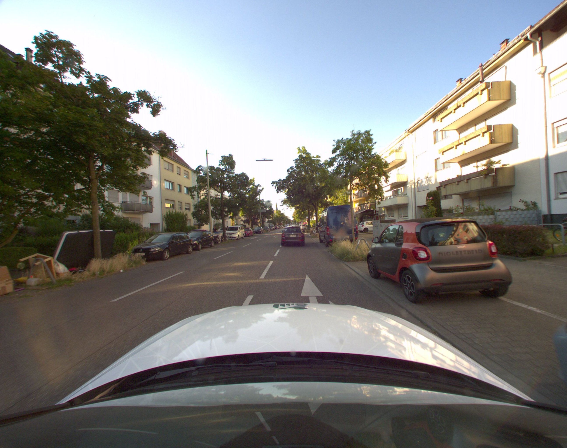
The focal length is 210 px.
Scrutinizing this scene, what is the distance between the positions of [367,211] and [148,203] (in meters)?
35.0

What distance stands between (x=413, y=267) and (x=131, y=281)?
783 cm

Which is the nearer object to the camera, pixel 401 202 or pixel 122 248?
pixel 122 248

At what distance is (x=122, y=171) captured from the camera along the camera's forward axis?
10.1m

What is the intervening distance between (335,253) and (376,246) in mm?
4332

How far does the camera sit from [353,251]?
8.72 meters

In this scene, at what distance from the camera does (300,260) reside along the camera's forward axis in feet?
29.7

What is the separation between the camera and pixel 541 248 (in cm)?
657

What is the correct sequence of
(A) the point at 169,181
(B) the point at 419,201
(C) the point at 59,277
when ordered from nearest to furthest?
(C) the point at 59,277
(B) the point at 419,201
(A) the point at 169,181

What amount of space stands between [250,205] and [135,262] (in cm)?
2693

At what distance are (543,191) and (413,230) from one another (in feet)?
49.0

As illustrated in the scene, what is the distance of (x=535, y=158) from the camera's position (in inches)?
495

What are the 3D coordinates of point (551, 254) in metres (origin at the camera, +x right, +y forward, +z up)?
(8.09, 6.51, -0.96)

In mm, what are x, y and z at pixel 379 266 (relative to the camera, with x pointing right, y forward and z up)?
(2330, 5386, -1100)

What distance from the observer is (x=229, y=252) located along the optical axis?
44.3 feet

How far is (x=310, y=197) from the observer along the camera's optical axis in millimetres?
27302

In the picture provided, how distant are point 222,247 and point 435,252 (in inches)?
632

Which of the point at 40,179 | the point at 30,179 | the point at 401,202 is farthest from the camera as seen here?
the point at 401,202

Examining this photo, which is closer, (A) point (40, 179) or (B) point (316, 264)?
(B) point (316, 264)

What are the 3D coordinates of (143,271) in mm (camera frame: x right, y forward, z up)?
(-5956, 8775, -1972)

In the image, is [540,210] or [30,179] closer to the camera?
[30,179]

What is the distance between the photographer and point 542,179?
12.3 meters

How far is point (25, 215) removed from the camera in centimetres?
913
